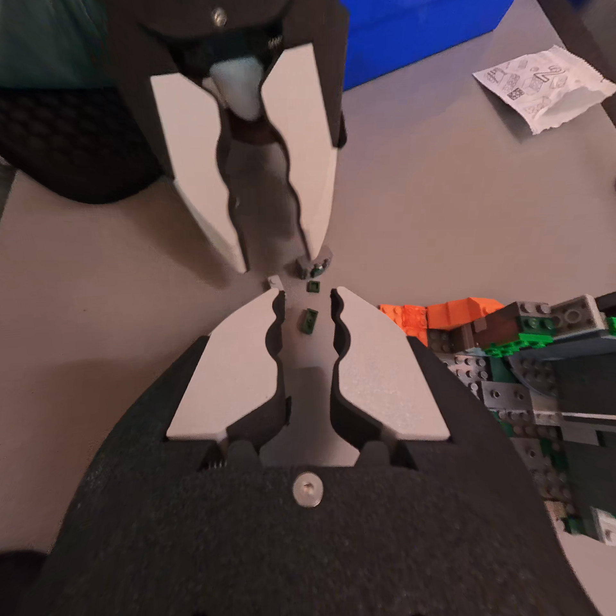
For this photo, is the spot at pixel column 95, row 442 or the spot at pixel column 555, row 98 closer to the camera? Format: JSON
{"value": "spot at pixel column 95, row 442"}
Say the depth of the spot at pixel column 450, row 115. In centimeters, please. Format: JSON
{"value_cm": 25.9}
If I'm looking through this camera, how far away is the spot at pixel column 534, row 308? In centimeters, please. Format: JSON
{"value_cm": 12.5}
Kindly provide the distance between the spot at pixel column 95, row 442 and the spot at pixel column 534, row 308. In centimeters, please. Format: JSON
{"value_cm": 24.2}
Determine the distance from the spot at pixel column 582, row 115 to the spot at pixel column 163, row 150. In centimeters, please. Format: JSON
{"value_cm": 41.2}
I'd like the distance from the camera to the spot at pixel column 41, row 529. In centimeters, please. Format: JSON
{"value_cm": 13.2}
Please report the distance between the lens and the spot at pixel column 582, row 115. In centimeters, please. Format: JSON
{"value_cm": 27.4}
